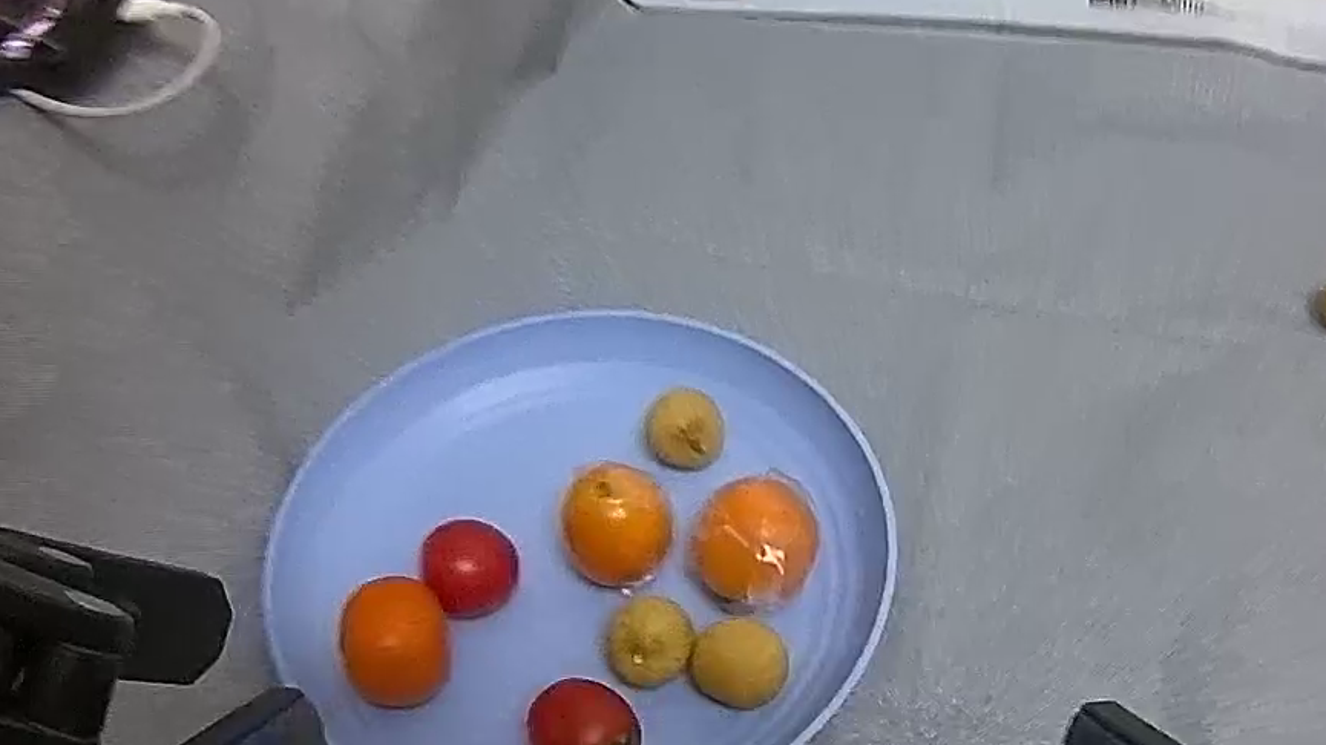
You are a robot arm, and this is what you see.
**If the small yellow-green fruit near column 744, row 662 slid into the red fruit near column 471, row 566, which way would the red fruit near column 471, row 566 get knocked from the camera's view, right or left?**
Left.

**If every pixel's y is replaced by the image height minus y, which side of the red fruit near column 471, row 566 does the small yellow-green fruit near column 744, row 662 land on, left or right?**
Right.

